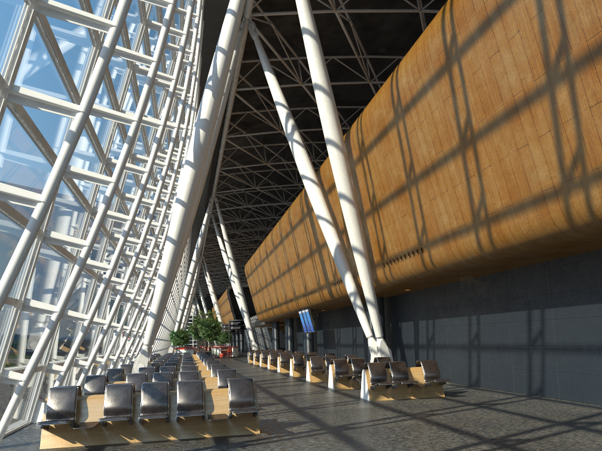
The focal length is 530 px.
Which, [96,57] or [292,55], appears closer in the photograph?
[96,57]

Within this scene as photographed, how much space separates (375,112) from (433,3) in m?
15.7

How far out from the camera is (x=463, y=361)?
592 inches

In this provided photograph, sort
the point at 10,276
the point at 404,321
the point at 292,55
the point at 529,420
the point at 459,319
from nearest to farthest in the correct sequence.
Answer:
the point at 10,276 → the point at 529,420 → the point at 459,319 → the point at 404,321 → the point at 292,55

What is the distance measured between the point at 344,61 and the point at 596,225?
2573 cm

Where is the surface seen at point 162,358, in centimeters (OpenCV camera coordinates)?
(-600, 575, 2230)

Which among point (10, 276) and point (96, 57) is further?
point (96, 57)

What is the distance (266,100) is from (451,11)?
81.0 feet

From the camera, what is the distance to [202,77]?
1025 inches

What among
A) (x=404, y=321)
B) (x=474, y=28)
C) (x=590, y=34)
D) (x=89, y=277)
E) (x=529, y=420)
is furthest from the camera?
(x=404, y=321)

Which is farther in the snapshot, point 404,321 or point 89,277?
point 404,321

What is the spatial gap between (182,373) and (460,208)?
702cm

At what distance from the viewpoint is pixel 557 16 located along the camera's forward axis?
8166mm

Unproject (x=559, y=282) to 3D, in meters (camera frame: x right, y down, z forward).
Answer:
(5.60, 1.23, 11.34)

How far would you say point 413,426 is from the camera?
8286mm

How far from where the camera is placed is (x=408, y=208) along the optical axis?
13972mm

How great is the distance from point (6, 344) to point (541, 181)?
29.6ft

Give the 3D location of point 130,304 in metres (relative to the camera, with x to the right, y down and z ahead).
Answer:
(-5.23, 2.42, 16.01)

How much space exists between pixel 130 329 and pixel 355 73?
1962 centimetres

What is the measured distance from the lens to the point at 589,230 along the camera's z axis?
8.59 meters

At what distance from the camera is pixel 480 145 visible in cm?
1050

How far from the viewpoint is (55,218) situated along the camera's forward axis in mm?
9063
